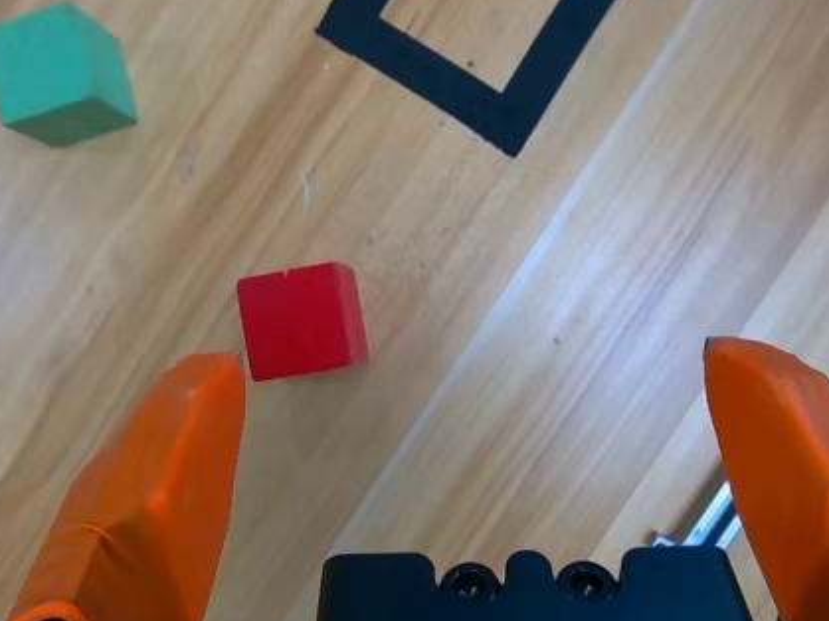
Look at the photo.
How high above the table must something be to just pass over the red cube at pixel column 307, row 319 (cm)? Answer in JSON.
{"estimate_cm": 3.9}
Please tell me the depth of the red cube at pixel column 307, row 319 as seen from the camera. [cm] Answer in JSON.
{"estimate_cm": 29.6}
